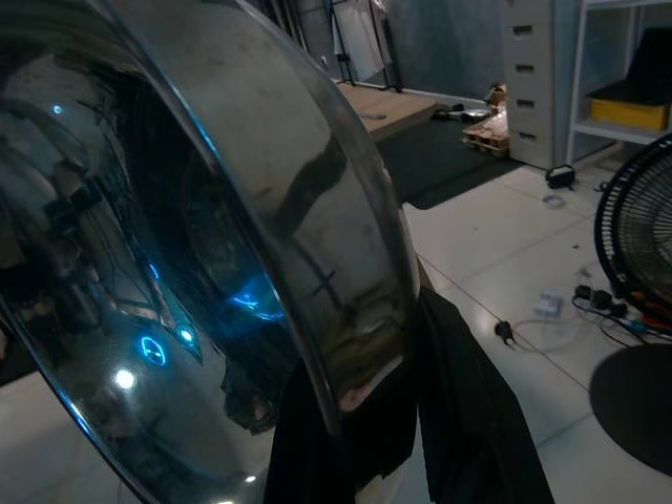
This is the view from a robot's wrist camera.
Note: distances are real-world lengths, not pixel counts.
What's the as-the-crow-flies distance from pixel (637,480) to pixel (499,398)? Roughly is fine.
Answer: 979 millimeters
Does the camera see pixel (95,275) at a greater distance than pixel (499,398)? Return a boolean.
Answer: true
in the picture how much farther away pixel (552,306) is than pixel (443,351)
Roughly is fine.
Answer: 1093 millimeters
